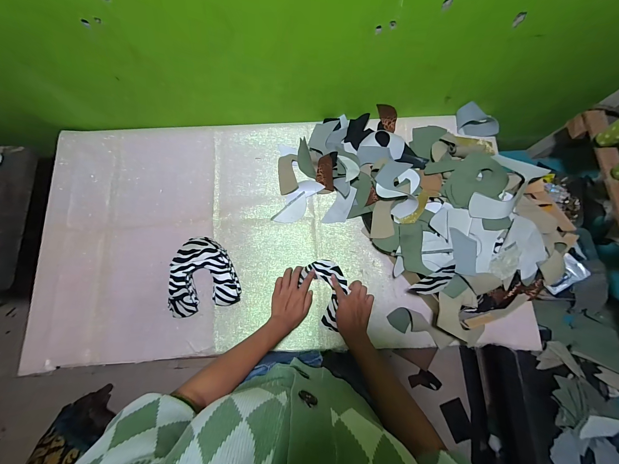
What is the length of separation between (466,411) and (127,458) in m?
1.52

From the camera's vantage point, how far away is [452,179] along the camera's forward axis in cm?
59.8

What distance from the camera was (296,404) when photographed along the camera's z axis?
26.8 centimetres

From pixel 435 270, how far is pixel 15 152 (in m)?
1.14

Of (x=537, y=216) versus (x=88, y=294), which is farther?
(x=88, y=294)

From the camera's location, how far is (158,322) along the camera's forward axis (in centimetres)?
63.5

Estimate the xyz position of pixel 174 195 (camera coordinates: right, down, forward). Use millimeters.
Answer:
(-366, -100, 702)

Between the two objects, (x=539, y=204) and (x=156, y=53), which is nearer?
(x=156, y=53)

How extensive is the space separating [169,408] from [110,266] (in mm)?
511

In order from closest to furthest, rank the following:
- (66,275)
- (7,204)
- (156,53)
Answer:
1. (156,53)
2. (66,275)
3. (7,204)

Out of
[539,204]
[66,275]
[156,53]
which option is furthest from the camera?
[66,275]

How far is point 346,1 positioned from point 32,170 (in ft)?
3.05

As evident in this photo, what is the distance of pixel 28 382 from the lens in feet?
4.39

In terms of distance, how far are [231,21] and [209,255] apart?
1.544ft

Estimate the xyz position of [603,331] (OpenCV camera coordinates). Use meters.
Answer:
(0.793, 0.269, 0.702)

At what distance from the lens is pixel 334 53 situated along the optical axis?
0.53 metres

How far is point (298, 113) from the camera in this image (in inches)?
26.88

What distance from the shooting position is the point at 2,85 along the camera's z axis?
62.4 cm

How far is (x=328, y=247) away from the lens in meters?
0.67

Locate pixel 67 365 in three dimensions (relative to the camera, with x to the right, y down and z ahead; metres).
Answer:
(-0.565, 0.312, 0.608)

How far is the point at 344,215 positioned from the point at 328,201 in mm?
58

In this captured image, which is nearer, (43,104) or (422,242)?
(422,242)

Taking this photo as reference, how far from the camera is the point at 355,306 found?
0.58m
